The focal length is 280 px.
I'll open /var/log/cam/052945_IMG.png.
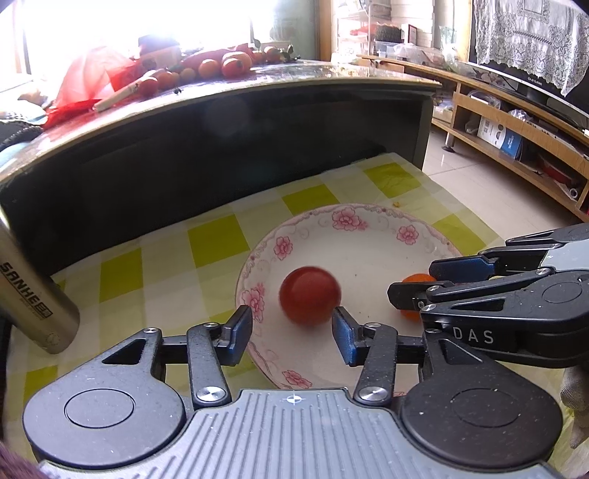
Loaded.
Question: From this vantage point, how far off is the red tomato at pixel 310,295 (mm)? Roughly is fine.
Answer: 170 mm

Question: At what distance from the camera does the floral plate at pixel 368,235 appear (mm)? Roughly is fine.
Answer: 247 mm

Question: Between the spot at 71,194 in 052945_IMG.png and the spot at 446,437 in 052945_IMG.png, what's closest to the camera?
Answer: the spot at 446,437 in 052945_IMG.png

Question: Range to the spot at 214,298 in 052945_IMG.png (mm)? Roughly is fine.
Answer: 229 mm

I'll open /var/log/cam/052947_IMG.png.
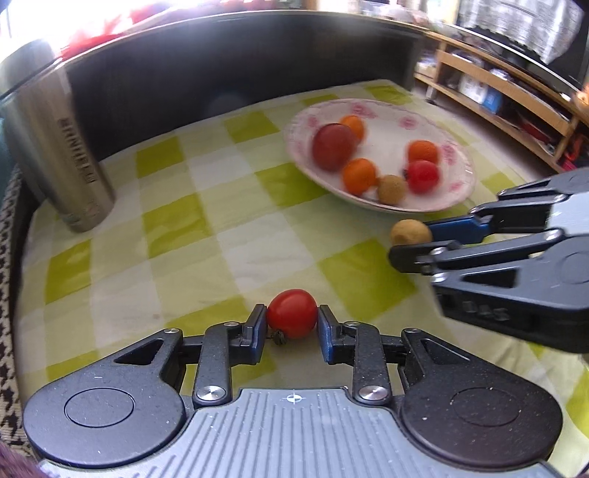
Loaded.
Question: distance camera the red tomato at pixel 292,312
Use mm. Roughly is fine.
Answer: 141 mm

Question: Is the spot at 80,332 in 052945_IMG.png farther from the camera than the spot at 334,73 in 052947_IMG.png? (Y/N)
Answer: N

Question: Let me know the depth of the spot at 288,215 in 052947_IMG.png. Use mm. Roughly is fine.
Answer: 223 mm

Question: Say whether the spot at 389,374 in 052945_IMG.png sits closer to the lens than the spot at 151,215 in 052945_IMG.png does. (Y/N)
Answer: Y

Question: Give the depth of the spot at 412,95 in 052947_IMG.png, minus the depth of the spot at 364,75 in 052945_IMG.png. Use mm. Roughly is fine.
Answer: 76 mm

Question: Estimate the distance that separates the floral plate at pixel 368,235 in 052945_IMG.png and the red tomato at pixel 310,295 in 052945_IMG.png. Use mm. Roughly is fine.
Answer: 105 mm

